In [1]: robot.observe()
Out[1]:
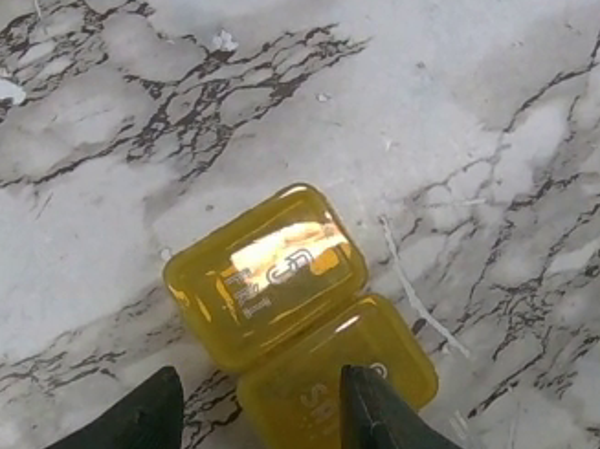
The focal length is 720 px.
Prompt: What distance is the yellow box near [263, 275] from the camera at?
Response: approximately 5.9 inches

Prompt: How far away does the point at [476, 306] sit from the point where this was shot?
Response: approximately 7.5 inches

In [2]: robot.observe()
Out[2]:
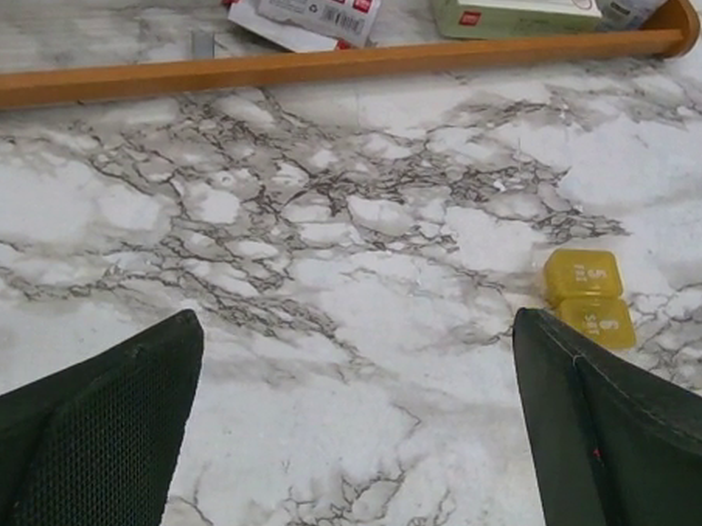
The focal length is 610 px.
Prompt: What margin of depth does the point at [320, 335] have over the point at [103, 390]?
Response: approximately 8.4 inches

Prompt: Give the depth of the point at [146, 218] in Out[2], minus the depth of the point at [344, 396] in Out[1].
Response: 7.3 inches

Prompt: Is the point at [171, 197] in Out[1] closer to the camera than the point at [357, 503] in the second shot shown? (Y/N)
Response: Y

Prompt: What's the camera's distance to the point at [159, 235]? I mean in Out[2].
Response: approximately 12.5 inches

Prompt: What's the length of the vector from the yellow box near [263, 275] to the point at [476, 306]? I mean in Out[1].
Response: approximately 2.7 inches

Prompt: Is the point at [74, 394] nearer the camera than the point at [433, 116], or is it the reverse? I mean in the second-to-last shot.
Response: the point at [74, 394]

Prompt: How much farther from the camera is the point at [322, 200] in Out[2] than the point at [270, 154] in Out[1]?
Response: 6.3 inches

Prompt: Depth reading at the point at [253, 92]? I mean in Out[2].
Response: approximately 14.5 inches

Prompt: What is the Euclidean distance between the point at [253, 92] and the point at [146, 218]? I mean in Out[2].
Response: approximately 4.1 inches

